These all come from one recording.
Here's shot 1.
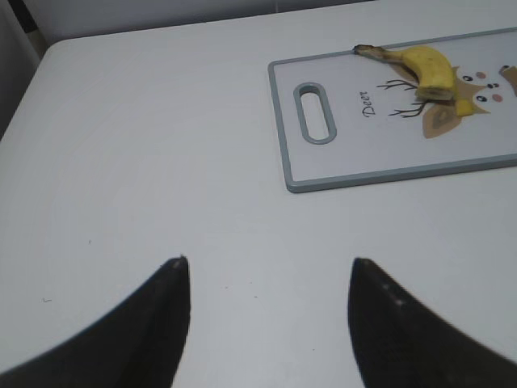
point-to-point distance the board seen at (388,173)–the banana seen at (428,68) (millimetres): 162
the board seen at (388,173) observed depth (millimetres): 419
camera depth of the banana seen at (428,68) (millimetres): 487
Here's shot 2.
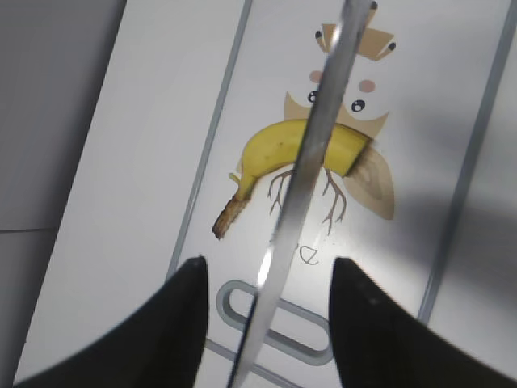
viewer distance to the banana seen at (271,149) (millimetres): 331
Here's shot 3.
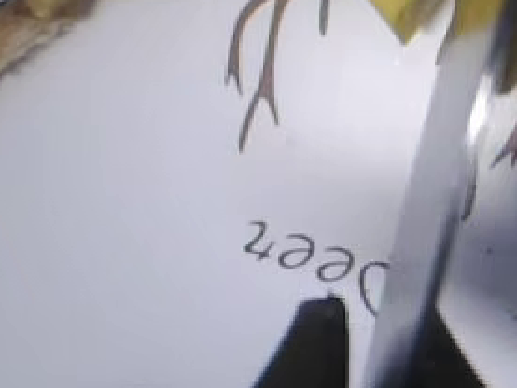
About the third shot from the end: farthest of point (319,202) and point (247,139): point (247,139)
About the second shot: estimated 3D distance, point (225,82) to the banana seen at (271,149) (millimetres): 95
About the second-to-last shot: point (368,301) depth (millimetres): 96
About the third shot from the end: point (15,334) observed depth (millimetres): 358
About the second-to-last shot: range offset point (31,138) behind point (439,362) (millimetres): 345
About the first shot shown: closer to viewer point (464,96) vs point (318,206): point (318,206)
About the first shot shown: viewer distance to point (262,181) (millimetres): 439
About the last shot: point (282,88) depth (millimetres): 206
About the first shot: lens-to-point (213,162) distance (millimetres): 465
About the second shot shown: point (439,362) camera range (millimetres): 68
